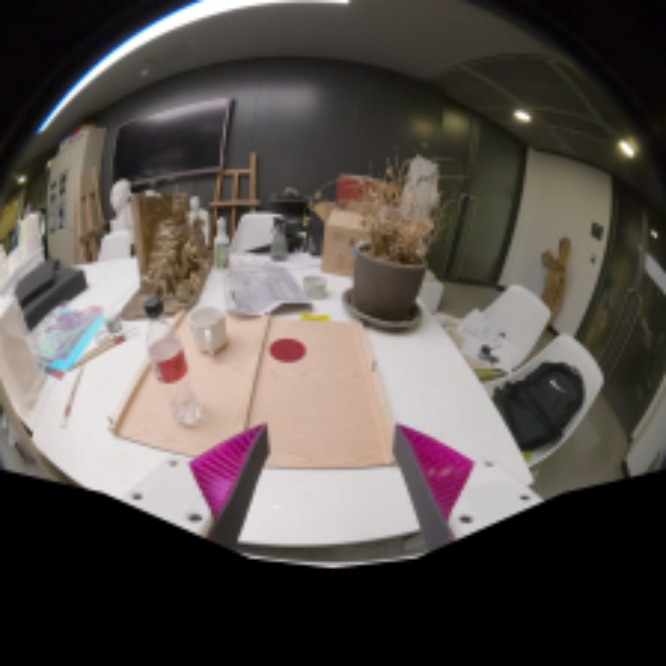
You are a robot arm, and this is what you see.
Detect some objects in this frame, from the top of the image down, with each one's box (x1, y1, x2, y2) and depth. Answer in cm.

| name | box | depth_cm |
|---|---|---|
| wooden easel | [211, 152, 262, 238] | 215.5 |
| potted dried plant | [351, 164, 446, 321] | 70.2 |
| brown carved sculpture | [140, 205, 211, 306] | 79.6 |
| cardboard box | [321, 208, 369, 277] | 98.2 |
| white chair | [229, 211, 279, 253] | 182.8 |
| clear plastic bottle | [271, 217, 288, 262] | 111.7 |
| clear plastic bottle | [214, 217, 229, 271] | 94.9 |
| newspaper | [226, 265, 312, 315] | 87.3 |
| white chair | [485, 285, 550, 369] | 117.7 |
| clear plastic bottle | [146, 297, 202, 425] | 32.5 |
| white mug | [190, 306, 226, 354] | 60.5 |
| wooden board | [113, 315, 395, 470] | 49.3 |
| red round coaster | [271, 339, 306, 363] | 63.5 |

